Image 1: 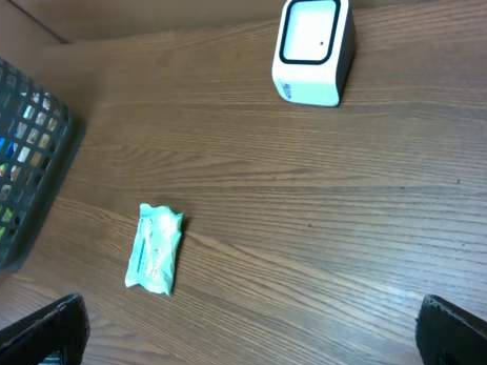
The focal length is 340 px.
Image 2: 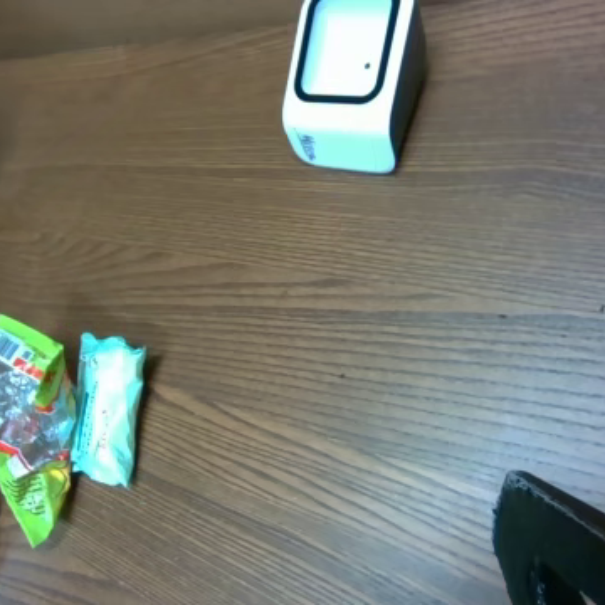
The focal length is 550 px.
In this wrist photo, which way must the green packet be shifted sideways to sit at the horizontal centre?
right
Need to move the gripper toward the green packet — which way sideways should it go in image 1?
left
